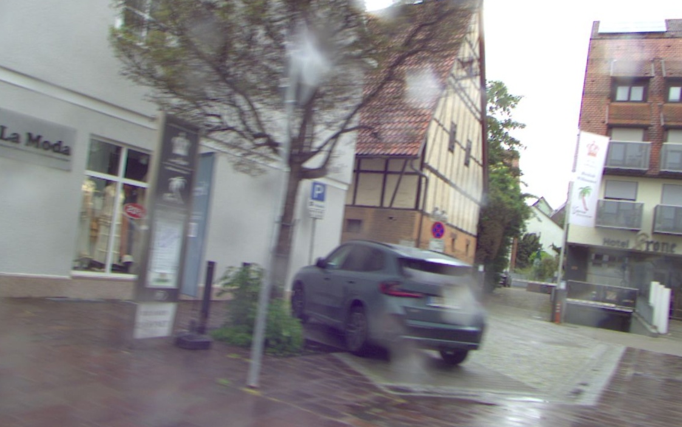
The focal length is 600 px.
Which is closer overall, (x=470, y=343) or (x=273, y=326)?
(x=273, y=326)

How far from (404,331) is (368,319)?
2.24ft

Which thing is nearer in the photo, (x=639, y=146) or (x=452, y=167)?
(x=452, y=167)

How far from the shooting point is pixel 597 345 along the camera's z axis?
16.0m

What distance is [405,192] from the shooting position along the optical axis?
20454mm

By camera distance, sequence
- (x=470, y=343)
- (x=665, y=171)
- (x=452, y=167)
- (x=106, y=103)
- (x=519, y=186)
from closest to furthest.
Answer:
(x=470, y=343)
(x=106, y=103)
(x=452, y=167)
(x=665, y=171)
(x=519, y=186)

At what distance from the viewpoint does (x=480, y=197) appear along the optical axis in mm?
28752

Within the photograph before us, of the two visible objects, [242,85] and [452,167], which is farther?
[452,167]

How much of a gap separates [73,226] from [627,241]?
2844 centimetres

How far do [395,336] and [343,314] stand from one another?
1.40 metres

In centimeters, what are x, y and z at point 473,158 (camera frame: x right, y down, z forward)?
(575, -228, 2664)

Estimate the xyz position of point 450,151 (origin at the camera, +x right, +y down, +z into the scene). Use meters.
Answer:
(4.10, -2.25, 23.09)

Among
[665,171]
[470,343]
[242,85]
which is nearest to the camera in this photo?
[242,85]

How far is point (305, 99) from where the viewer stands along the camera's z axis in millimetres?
5808

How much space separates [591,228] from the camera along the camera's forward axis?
90.3 ft

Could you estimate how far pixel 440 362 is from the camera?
9183 mm

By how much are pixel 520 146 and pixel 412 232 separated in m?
20.3

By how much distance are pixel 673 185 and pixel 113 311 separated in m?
29.0

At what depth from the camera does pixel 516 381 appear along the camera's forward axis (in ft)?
29.3

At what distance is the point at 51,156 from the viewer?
8709 millimetres

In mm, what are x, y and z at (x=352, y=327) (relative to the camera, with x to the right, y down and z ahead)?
(165, 1606, 8734)

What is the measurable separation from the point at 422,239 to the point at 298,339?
13.2 meters

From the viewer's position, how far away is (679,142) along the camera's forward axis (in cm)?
3065
